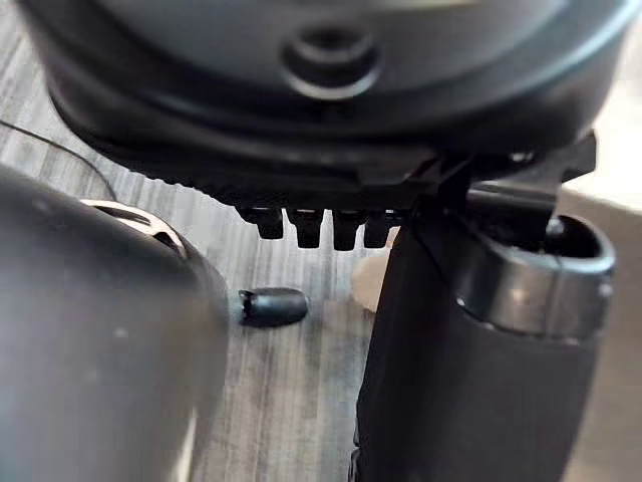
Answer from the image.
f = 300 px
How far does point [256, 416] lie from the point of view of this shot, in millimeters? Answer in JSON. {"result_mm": 495}
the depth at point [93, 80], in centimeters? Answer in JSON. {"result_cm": 4.5}
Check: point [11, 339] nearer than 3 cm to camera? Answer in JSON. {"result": false}
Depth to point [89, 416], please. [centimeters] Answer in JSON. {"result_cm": 8.5}
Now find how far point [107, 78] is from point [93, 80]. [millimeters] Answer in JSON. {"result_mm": 3}
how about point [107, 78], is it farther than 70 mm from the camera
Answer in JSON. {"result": false}
